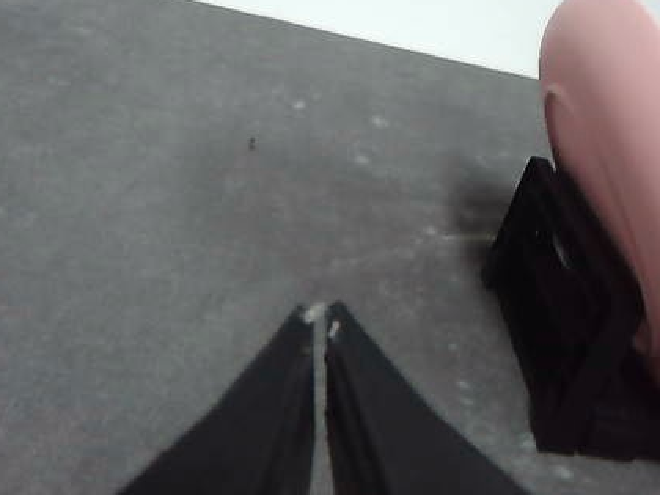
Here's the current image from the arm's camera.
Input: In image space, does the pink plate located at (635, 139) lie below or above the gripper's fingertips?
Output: Above.
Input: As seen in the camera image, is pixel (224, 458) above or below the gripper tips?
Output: Below.
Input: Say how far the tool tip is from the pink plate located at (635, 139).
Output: 16.8 centimeters.
